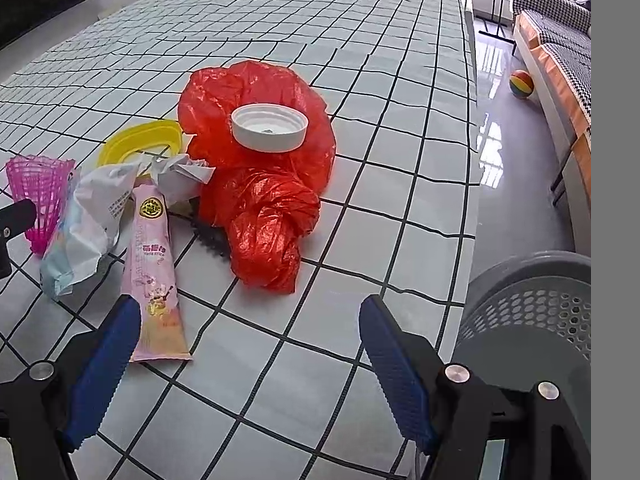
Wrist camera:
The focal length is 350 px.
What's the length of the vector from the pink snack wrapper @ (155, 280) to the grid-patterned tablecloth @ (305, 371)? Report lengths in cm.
About 8.7 cm.
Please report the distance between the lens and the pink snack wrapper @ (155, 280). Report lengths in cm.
About 16.6 cm.
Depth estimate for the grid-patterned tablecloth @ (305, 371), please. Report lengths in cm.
About 15.7 cm.
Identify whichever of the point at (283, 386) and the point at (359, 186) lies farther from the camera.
The point at (359, 186).
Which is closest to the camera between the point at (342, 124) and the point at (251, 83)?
The point at (251, 83).
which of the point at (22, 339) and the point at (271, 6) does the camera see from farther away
The point at (271, 6).
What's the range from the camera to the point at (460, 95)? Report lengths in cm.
About 30.0 cm.
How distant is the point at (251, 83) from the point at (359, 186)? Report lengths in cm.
About 9.7 cm.
